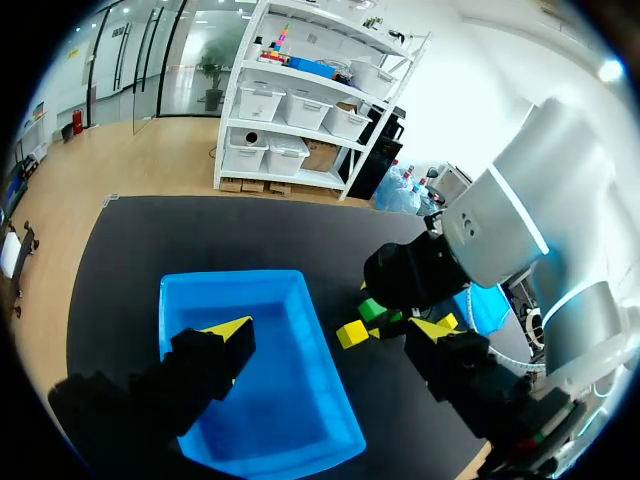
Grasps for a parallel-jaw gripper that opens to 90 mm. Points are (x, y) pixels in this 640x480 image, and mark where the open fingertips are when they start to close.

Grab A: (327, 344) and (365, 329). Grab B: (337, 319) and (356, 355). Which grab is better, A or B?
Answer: B

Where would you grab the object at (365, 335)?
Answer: [[338, 316], [357, 357]]

